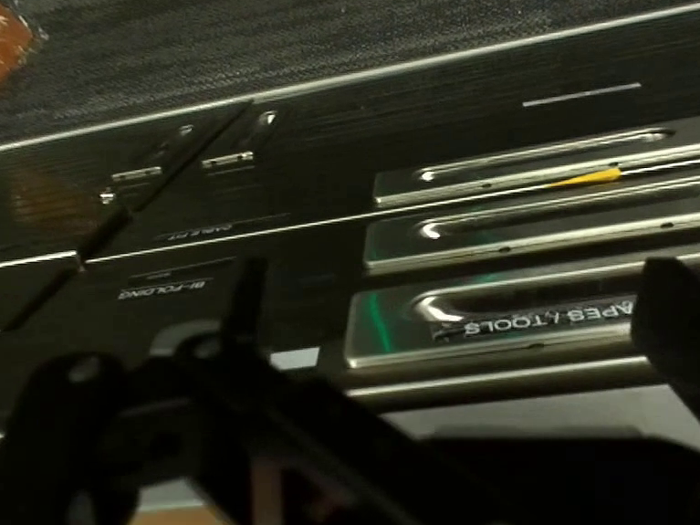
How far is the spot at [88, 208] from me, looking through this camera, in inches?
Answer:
21.1in.
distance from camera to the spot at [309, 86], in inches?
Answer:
35.0in.
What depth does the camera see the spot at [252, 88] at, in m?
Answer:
1.107m.
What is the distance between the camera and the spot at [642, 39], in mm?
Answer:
721mm.
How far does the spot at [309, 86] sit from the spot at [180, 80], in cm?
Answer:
33.0cm.
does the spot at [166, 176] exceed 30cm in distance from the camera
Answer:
Yes.
